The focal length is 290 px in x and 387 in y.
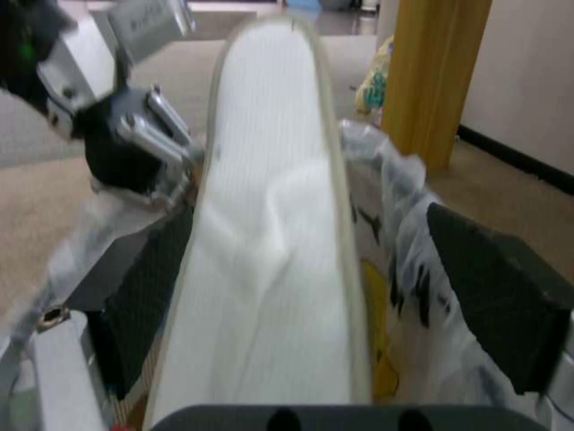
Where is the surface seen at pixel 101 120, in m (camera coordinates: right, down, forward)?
(-0.101, -0.038, 0.155)

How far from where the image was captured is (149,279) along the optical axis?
0.09 m

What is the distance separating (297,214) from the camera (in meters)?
0.13

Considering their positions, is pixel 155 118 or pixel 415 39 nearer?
pixel 155 118

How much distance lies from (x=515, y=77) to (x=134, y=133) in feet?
4.82

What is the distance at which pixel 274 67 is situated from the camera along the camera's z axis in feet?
0.55

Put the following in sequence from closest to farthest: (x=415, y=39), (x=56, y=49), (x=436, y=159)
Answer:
(x=56, y=49), (x=415, y=39), (x=436, y=159)

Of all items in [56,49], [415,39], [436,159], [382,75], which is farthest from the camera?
[382,75]

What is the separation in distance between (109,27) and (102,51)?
0.034 feet

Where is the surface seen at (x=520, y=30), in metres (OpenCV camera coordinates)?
(0.911, -0.539, 1.122)

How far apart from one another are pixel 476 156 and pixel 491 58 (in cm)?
31.9

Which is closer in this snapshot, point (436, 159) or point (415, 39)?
point (415, 39)

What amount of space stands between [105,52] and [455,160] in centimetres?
132.7

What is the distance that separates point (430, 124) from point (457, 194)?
0.21m

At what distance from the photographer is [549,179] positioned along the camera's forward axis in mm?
1089

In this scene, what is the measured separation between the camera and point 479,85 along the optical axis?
129.1 cm

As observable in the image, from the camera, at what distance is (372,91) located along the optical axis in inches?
60.06

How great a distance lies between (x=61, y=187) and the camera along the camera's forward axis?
0.93 metres

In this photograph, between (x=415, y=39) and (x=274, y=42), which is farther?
(x=415, y=39)

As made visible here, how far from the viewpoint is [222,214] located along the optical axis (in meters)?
0.14

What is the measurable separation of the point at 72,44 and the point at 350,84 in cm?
208.3

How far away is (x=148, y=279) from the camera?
0.09 metres

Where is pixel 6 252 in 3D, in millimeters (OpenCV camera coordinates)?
(-694, 70, 708)
